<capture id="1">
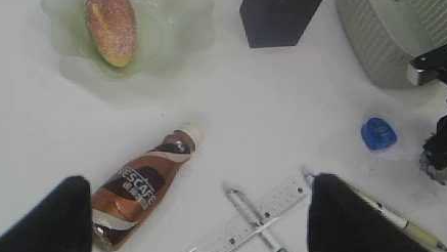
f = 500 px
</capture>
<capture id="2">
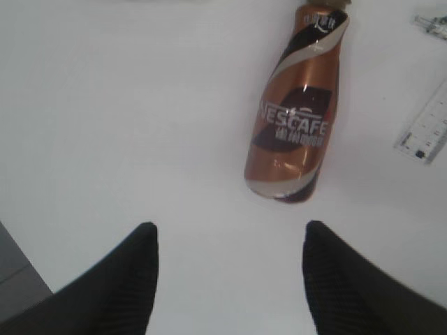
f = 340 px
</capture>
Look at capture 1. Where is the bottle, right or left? left
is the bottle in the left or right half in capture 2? right
